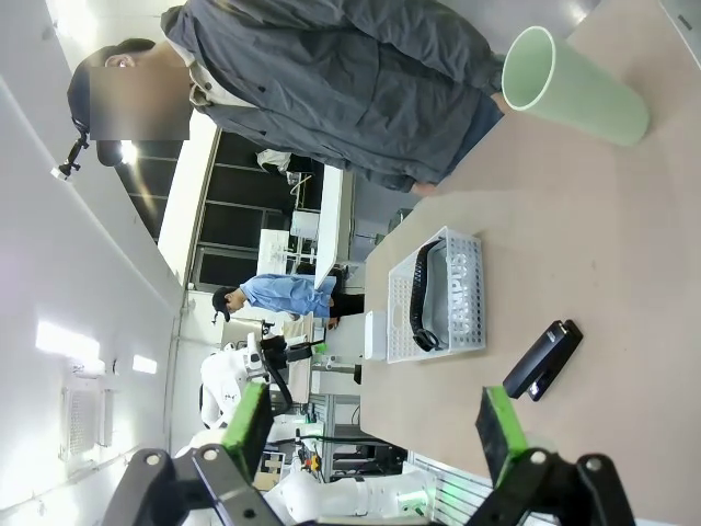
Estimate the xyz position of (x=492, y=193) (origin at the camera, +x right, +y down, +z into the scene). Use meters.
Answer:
(0.241, -0.134, 0.640)

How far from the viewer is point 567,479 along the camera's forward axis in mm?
101

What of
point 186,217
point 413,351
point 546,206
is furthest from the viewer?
point 186,217

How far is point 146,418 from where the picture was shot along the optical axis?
412.5 centimetres

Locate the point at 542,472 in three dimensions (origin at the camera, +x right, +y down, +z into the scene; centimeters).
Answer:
(5.9, 6.2, 10.2)

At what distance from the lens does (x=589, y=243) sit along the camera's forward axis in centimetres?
41.2

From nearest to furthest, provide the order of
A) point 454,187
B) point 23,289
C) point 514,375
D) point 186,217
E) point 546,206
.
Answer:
point 514,375
point 546,206
point 454,187
point 23,289
point 186,217

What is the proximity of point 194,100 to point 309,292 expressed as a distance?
177.7 cm

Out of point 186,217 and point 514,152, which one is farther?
point 186,217

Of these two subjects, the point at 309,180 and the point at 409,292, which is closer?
the point at 409,292

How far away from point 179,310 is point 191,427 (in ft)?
6.105

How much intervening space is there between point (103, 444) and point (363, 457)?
221.9cm

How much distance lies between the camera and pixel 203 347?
584.7cm

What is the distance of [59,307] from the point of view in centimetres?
230.6

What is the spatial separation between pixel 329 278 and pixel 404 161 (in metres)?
1.499

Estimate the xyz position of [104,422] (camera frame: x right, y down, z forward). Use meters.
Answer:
(-2.177, 1.329, 2.843)

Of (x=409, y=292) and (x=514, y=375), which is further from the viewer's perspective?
(x=409, y=292)

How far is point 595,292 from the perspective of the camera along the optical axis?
1.301 feet

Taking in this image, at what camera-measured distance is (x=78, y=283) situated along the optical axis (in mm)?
2596

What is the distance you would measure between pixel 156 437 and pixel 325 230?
13.134 feet

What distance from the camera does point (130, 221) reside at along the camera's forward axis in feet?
11.975

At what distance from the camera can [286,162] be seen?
6268 millimetres

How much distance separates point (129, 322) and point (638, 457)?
4369mm
